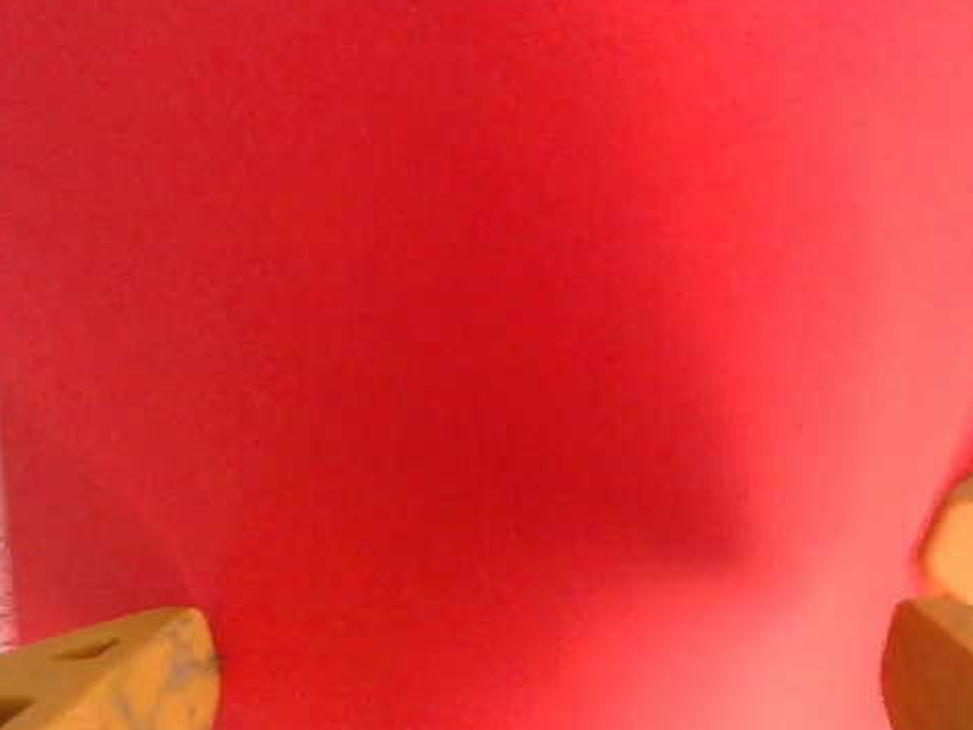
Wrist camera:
Prompt: How far above or below the gripper's pointing line is the red sheet located at (500,303) in the wrist camera image? In centimetres, please.
Response: up: 3.7 cm

Prompt: Relative to the gripper, how far over to the left or right is the red sheet located at (500,303)? In centimetres, please.
Response: left: 0.5 cm

Prompt: In the approach direction, what's the distance between the fingertips and the red sheet located at (500,303)? In centimetres, please.
Response: 1.3 cm

